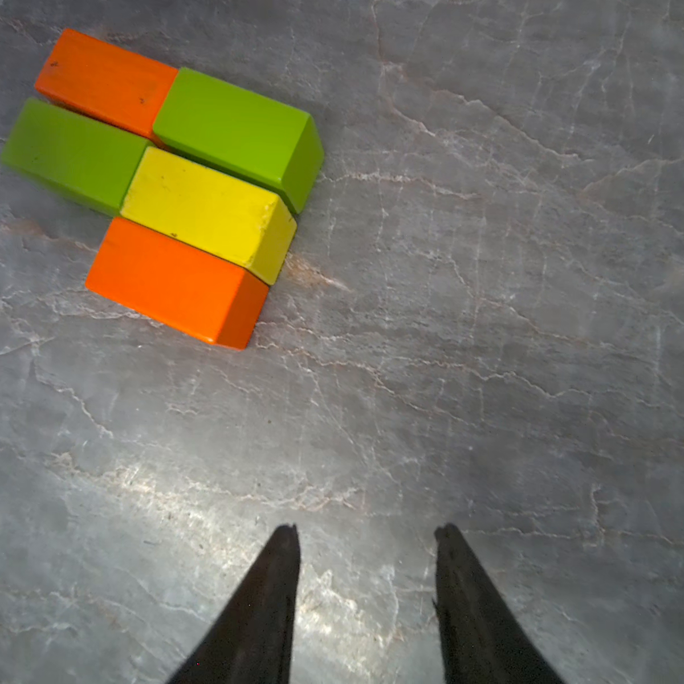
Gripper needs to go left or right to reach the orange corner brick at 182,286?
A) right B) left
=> B
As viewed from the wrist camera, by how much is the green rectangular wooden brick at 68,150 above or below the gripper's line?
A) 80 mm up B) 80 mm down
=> A
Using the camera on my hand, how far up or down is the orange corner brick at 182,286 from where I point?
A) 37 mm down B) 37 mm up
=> B
